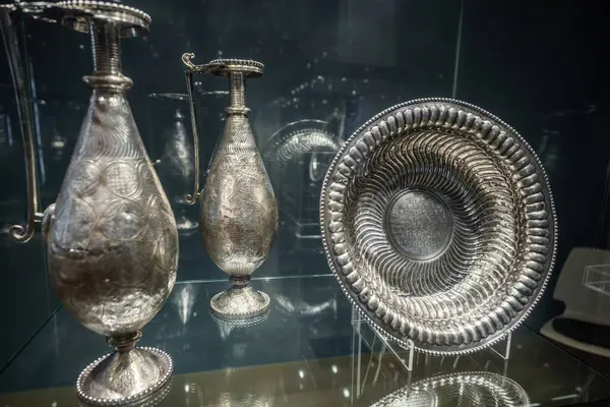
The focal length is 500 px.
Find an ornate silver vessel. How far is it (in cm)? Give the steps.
Pixel: (235, 194)
Opposite edges: (227, 60), (243, 316)
Apparent span = sqrt((243 - 227)^2 + (316 - 60)^2) = 256 px
Real span ≈ 46.1 cm
Distance = focal length * real span / apparent span = 500 * 46.1 / 256 = 90.0 cm
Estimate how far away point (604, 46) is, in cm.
101.3
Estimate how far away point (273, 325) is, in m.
0.972
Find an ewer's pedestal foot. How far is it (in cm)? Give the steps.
Pixel: (240, 303)
Opposite edges: (209, 304), (270, 301)
Apparent span = sqrt((270 - 209)^2 + (304 - 301)^2) = 61 px
Real span ≈ 12.0 cm
Distance = focal length * real span / apparent span = 500 * 12.0 / 61 = 98.4 cm
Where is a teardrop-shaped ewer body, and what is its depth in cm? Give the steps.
Pixel: (112, 225)
Opposite edges: (108, 91), (116, 335)
Apparent span = sqrt((116 - 108)^2 + (335 - 91)^2) = 244 px
Real span ≈ 32.3 cm
Distance = focal length * real span / apparent span = 500 * 32.3 / 244 = 66.2 cm
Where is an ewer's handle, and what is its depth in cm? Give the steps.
Pixel: (193, 117)
Opposite edges: (191, 53), (195, 200)
Apparent span = sqrt((195 - 191)^2 + (200 - 53)^2) = 147 px
Real span ≈ 26.2 cm
Distance = focal length * real span / apparent span = 500 * 26.2 / 147 = 89.1 cm
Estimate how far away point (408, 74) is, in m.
1.138
